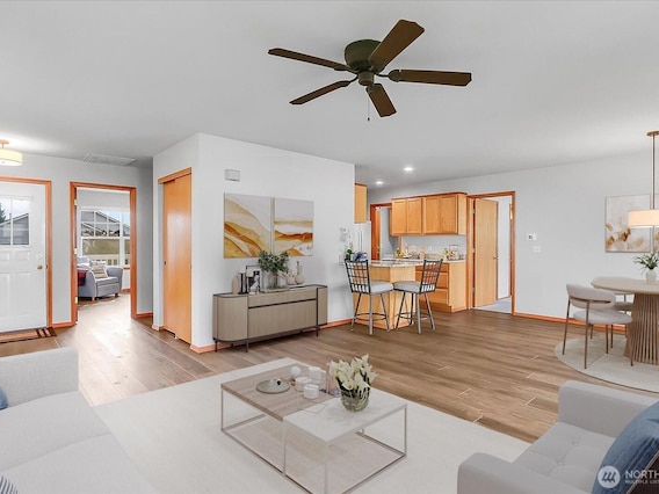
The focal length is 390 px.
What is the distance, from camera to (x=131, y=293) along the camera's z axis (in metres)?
6.71

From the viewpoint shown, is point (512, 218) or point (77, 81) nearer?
point (77, 81)

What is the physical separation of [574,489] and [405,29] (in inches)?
74.4

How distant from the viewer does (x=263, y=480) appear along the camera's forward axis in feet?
7.01

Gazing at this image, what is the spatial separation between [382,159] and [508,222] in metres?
4.28

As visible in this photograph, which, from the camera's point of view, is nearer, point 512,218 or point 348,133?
point 348,133

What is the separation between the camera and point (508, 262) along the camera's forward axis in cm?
874

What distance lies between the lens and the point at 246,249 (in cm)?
502

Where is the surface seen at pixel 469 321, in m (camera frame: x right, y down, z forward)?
(2.26, 1.21, 6.33)

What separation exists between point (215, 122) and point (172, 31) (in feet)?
5.80

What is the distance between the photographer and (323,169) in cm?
588

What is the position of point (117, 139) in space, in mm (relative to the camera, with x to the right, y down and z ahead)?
(-2576, -1307, 4824)

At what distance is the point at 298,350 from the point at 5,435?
3.13m

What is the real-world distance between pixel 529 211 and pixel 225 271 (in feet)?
16.7

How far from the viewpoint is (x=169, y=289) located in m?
5.47

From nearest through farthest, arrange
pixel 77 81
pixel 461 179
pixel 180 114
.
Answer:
pixel 77 81 < pixel 180 114 < pixel 461 179

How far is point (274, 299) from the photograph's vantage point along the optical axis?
4.91 meters

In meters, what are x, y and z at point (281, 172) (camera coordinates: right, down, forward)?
(-0.65, -1.02, 5.35)

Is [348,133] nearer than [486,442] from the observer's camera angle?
No

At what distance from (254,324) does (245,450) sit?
7.65 feet

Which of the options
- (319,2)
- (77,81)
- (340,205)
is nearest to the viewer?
(319,2)

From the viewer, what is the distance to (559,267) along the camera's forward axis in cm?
631

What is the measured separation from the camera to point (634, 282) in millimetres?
4443
